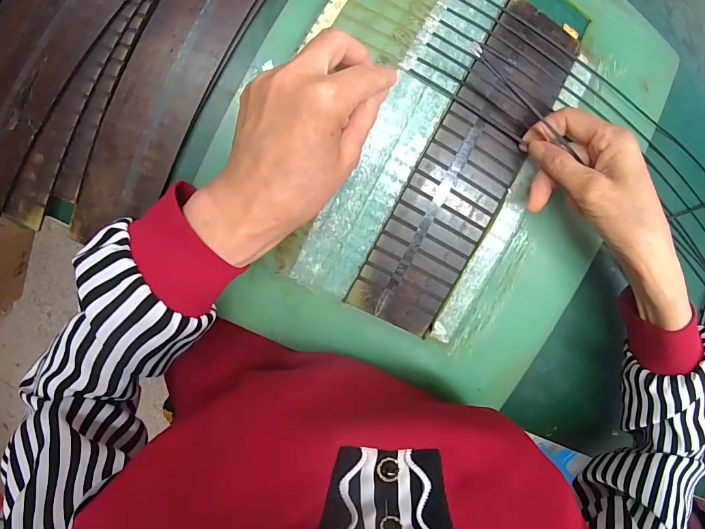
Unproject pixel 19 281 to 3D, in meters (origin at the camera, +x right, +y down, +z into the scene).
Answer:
(-0.948, 0.017, 0.921)

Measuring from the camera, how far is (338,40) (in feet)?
0.674

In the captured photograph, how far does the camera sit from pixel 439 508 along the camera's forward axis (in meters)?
0.186

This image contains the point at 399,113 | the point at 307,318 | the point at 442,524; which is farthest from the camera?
the point at 307,318

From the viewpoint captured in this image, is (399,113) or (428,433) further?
(399,113)

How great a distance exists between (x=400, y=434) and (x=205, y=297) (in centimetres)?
13.2

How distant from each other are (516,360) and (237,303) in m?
0.229

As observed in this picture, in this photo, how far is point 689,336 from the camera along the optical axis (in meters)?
0.221

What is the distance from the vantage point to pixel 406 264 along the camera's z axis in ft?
0.964

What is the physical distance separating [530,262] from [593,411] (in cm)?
18.4

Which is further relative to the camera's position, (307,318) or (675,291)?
(307,318)

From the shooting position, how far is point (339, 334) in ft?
0.993

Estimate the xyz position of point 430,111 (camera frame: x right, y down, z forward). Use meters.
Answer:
(0.052, -0.105, 0.270)

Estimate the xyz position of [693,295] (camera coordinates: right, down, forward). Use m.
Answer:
(0.356, 0.020, 0.332)

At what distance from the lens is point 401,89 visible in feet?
0.870

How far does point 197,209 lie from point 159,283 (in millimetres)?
45

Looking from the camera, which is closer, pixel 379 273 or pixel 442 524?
pixel 442 524

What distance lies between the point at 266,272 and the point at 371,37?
17.6 cm

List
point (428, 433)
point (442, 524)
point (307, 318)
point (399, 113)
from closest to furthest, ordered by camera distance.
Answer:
point (442, 524)
point (428, 433)
point (399, 113)
point (307, 318)

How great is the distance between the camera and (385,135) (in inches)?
10.75

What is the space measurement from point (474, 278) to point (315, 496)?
196 millimetres

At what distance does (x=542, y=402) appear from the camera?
0.344 m

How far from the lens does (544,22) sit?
0.839ft
